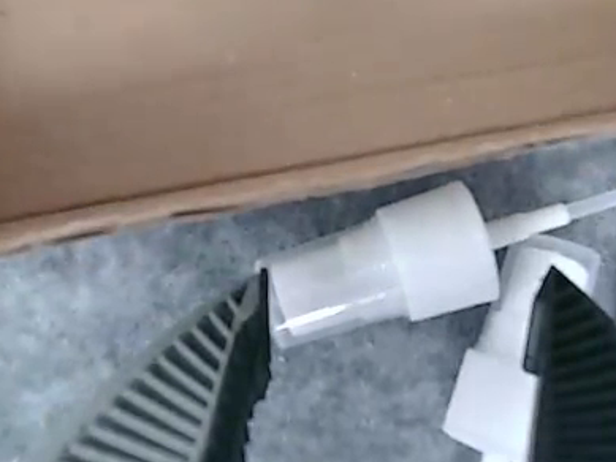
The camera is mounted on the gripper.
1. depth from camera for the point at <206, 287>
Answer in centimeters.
The camera is 15.6 centimeters from the point at <206, 287>.
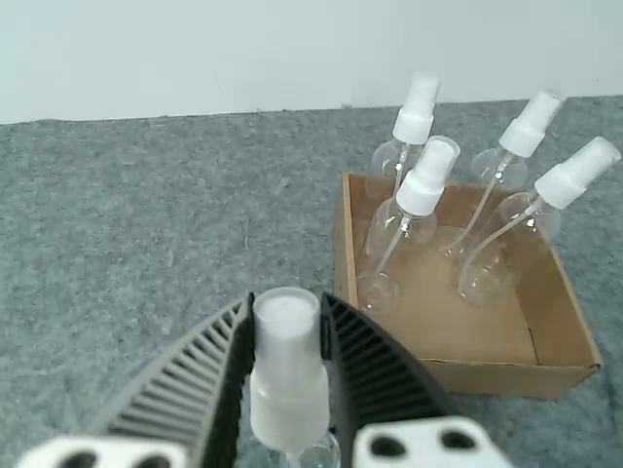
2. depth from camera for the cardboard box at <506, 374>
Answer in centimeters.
The camera is 26.3 centimeters from the cardboard box at <506, 374>.
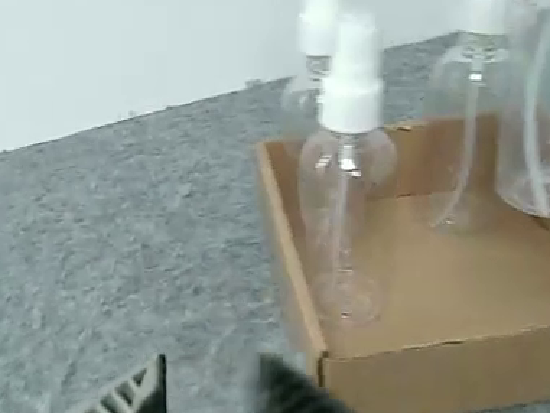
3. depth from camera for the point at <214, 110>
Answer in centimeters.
The camera is 46.3 centimeters from the point at <214, 110>.
